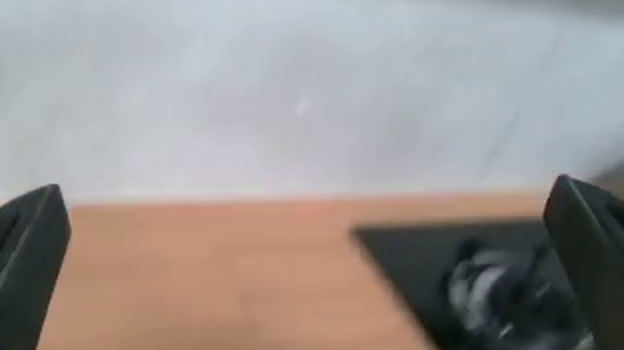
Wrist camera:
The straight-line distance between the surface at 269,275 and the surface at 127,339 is 20 cm.
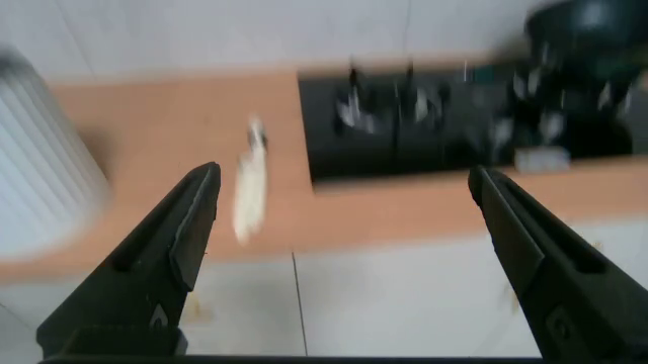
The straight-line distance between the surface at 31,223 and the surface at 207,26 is 57 cm.
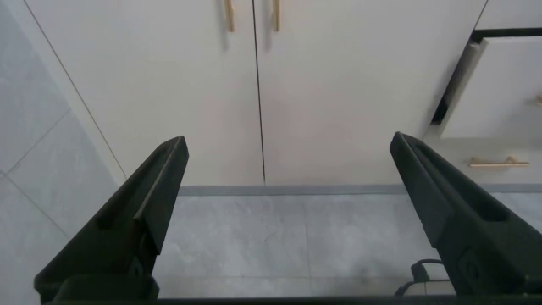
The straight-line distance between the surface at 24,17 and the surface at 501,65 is 93 cm.
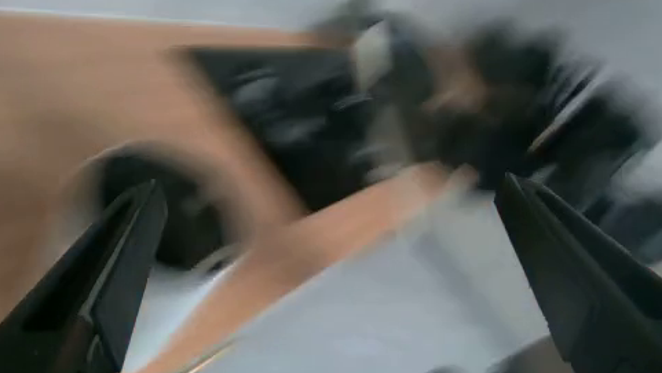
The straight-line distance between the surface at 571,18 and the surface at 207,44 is 103 cm.
